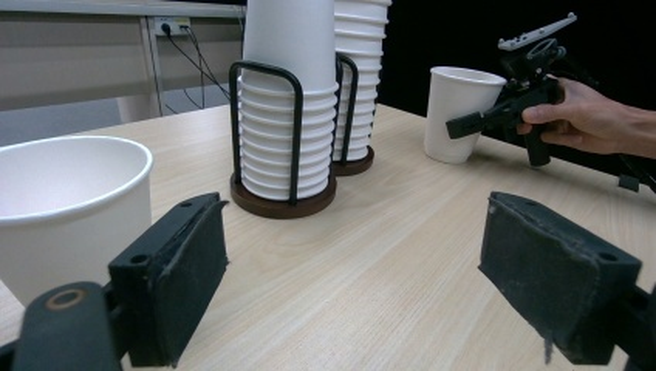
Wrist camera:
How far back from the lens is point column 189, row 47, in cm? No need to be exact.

around 167 cm

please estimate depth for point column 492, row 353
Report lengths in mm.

around 203 mm

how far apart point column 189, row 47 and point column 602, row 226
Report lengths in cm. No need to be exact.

around 181 cm

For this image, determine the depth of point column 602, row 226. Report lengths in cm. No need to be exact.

around 34 cm

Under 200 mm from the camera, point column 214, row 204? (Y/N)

Y

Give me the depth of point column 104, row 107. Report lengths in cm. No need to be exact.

around 169 cm

